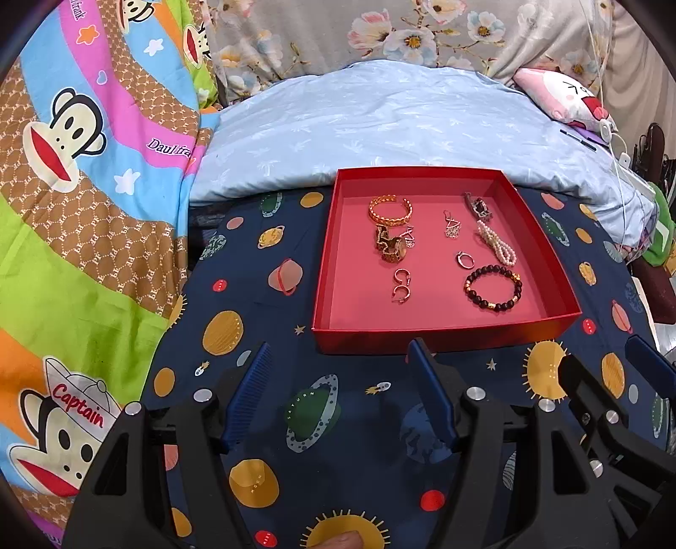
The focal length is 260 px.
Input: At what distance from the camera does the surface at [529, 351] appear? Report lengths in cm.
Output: 19.4
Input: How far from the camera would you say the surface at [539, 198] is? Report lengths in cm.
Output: 32.4
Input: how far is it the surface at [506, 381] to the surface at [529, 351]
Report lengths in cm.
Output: 4.2
